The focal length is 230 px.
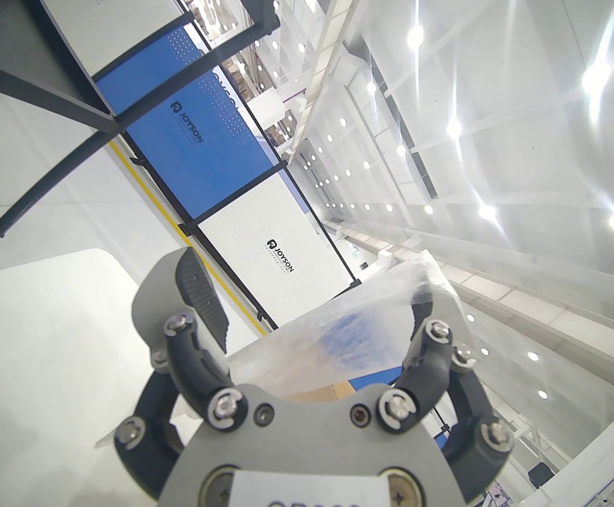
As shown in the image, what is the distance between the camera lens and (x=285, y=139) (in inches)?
504.44

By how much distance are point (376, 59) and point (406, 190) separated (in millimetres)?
5125

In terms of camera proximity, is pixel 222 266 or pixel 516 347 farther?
pixel 516 347

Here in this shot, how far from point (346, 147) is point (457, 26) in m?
7.199

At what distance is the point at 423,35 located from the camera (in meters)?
5.944

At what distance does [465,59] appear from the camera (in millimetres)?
5586

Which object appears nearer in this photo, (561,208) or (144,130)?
(144,130)

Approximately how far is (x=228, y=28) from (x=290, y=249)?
890.6 centimetres

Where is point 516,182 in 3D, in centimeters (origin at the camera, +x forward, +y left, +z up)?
(643.1, -596.8, 209.7)

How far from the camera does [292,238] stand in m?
2.352

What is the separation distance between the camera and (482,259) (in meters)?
9.024

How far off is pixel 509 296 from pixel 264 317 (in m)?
9.249

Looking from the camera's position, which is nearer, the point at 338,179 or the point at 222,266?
the point at 222,266

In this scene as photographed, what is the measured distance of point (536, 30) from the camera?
3927 mm

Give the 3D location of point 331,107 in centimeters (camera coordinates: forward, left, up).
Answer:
(1113.1, -85.3, 717.5)

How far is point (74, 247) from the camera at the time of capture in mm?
1010

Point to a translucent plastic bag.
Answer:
(346,337)

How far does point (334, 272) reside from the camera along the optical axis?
8.201 feet
